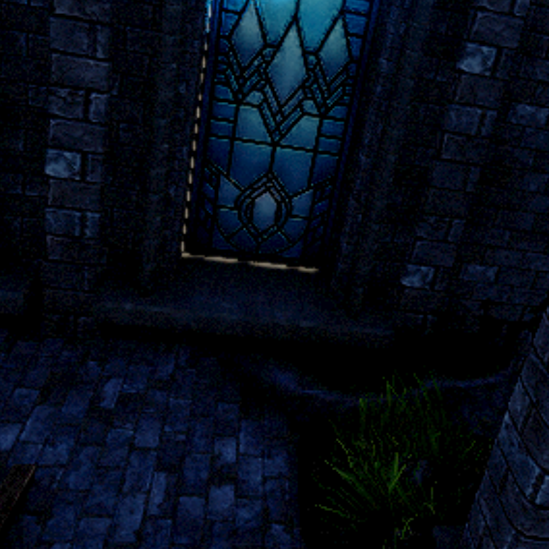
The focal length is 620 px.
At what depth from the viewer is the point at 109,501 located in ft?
14.1

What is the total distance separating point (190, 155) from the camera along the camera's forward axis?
523 centimetres

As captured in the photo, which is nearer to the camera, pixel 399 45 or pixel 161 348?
pixel 399 45

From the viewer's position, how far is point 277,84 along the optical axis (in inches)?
198

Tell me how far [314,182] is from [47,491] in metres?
3.03

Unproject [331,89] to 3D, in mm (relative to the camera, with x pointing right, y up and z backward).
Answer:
(501, 1575, -5048)

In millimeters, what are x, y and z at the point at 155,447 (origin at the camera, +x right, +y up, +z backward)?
(-802, -1192, -4731)

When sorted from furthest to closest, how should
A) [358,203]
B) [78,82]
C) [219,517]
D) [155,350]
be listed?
[155,350]
[358,203]
[78,82]
[219,517]

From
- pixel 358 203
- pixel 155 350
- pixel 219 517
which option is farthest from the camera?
pixel 155 350

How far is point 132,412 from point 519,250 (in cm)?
351

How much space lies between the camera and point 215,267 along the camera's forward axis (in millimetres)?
5696

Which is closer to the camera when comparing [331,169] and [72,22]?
[72,22]

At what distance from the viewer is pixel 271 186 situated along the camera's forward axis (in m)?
5.48

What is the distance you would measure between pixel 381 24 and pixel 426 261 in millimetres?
2061

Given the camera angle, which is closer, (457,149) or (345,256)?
(457,149)

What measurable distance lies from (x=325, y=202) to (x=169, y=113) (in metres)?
1.70

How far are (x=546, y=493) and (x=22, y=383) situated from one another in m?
3.88

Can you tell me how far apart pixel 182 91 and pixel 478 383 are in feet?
11.7

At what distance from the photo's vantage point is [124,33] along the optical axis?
4468 millimetres

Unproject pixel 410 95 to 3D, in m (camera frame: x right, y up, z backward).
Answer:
(1.04, 1.35, -4.41)

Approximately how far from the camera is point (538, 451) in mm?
2845

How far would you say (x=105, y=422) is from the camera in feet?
16.0

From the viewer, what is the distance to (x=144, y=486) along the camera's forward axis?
4433 millimetres
